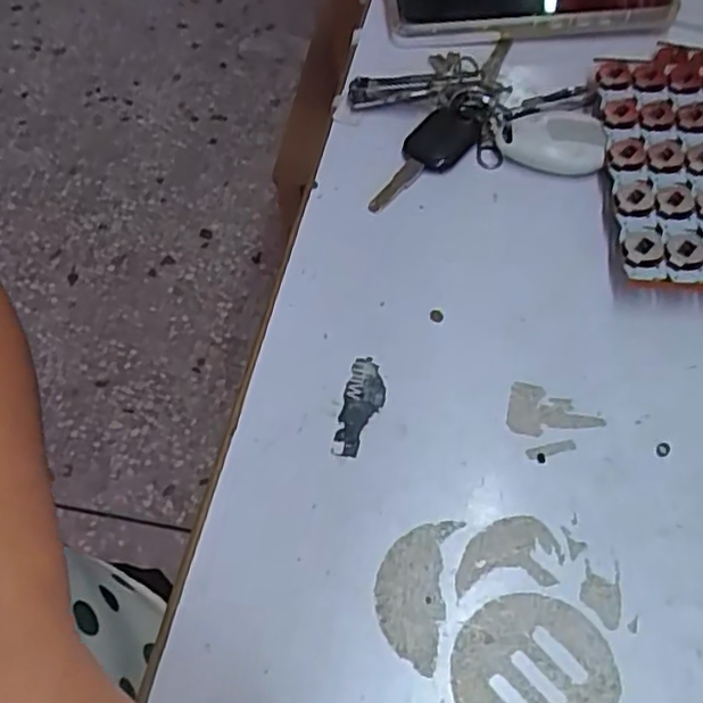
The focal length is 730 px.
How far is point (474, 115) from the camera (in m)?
0.37
